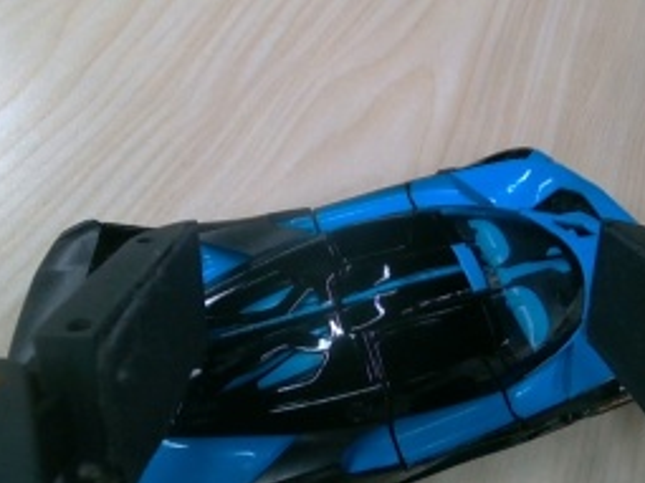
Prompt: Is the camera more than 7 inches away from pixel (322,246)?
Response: no

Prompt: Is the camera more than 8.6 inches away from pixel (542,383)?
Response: no

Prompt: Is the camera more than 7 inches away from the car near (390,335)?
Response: no

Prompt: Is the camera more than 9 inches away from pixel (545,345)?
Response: no

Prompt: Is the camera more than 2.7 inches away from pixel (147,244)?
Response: yes

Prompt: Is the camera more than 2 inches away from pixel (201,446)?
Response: yes

